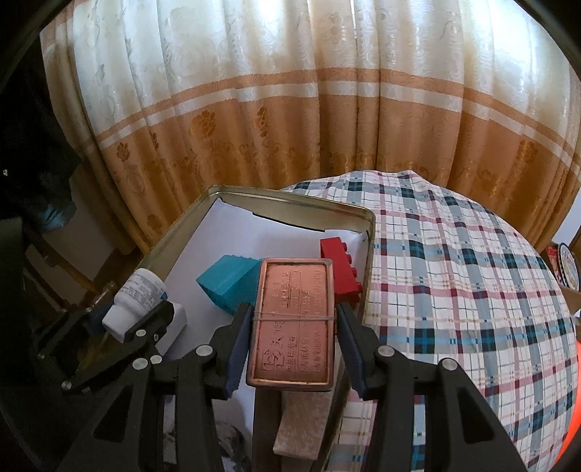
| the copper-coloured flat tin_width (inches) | 1.6 |
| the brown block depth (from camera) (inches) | 3.7 |
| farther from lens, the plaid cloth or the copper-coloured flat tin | plaid cloth |
